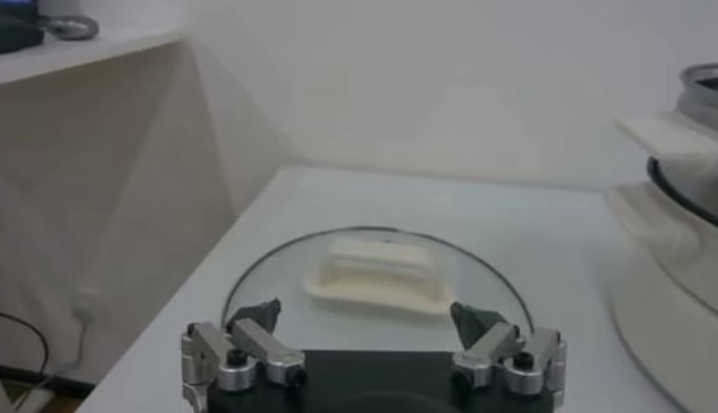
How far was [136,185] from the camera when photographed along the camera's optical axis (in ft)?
2.716

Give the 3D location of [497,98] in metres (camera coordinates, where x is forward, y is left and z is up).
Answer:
(0.623, -0.198, 0.154)

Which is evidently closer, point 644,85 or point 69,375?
point 644,85

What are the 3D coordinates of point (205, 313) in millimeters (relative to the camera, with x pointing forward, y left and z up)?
(408, 145, -100)

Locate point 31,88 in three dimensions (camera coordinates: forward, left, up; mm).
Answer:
(774, 599, 216)

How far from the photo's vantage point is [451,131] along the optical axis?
656 mm

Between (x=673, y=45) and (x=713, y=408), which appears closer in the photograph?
(x=713, y=408)

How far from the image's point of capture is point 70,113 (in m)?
0.781

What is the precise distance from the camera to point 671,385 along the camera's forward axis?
31.8 cm

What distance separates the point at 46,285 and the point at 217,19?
807 mm

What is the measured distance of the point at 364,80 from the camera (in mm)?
649

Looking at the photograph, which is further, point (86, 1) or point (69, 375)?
point (69, 375)

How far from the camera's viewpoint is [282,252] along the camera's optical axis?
0.491 m

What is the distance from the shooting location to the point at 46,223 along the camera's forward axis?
0.926 m

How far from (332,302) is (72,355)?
1.079m

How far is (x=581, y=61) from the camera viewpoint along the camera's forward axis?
22.85 inches

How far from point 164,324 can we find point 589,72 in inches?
23.51

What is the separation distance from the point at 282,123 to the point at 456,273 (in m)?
0.391

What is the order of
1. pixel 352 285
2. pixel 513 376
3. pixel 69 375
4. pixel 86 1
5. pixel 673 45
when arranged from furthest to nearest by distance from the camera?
pixel 69 375, pixel 86 1, pixel 673 45, pixel 352 285, pixel 513 376

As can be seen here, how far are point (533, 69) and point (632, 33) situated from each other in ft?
0.401

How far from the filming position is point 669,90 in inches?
22.67

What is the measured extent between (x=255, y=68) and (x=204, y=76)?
0.093 metres

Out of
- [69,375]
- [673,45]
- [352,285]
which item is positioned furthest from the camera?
[69,375]
